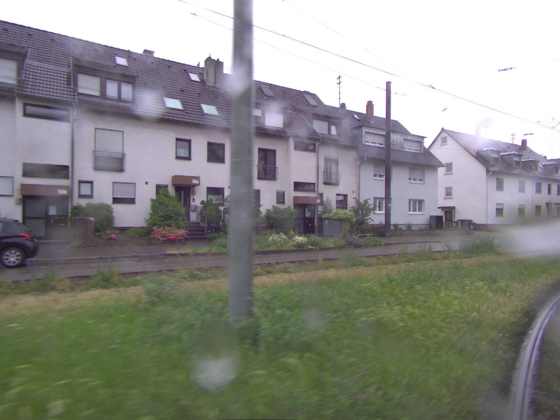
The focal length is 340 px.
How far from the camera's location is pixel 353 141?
27.9 meters

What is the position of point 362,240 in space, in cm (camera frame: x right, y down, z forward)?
(449, 160, 1919)

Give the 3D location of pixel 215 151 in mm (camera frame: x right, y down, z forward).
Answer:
(-4606, -4010, 24324)

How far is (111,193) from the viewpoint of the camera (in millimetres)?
18464

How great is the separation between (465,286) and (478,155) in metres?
38.8

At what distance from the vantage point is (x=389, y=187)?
30.7 m

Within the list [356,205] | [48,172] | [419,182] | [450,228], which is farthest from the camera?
[419,182]

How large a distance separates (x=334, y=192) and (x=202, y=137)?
11.2 meters

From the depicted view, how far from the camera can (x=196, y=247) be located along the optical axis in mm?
14344

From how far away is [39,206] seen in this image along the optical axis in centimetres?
1625

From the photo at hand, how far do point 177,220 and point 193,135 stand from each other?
5476 millimetres

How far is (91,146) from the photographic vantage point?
17.9 m

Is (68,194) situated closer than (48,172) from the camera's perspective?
Yes

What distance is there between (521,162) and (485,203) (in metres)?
10.6

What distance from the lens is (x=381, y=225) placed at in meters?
25.6

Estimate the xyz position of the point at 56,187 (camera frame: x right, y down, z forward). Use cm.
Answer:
(-1080, -103, 1606)

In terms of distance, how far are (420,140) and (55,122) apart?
3024cm

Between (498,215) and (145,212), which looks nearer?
(145,212)

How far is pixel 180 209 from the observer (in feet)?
60.9

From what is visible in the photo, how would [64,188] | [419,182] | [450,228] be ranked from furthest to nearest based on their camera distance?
[419,182]
[450,228]
[64,188]

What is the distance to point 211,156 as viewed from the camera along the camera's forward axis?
82.5ft

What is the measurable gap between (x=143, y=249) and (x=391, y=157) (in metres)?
22.4

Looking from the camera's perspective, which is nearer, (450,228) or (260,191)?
(260,191)
